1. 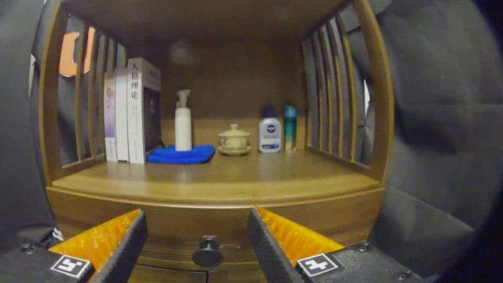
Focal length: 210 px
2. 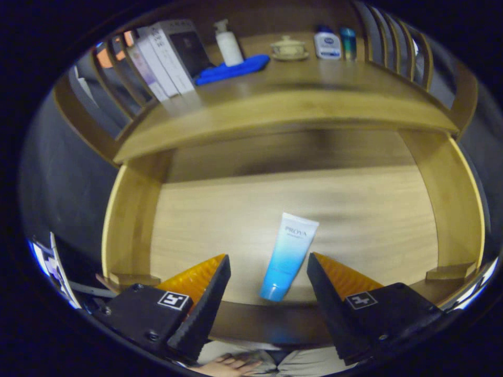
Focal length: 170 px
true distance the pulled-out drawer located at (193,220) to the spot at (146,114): 0.272 meters
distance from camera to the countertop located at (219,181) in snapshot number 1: 0.330 meters
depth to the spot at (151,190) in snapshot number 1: 0.266 meters
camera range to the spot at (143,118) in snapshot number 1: 0.423 meters
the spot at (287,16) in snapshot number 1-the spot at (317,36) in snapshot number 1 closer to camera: The spot at (287,16) in snapshot number 1
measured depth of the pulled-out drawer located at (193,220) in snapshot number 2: 0.241 meters
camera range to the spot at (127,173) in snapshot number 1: 0.331 meters
